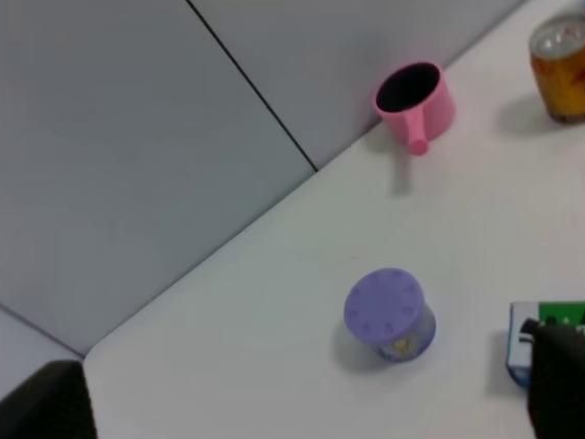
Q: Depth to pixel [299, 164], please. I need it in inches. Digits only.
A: 30.9
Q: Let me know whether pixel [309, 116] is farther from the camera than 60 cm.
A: yes
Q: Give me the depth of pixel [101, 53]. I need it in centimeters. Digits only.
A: 62.4
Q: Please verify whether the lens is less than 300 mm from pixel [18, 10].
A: no
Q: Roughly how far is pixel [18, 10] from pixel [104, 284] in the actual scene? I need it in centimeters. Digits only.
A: 34.6
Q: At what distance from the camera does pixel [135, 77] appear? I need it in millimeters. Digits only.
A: 651
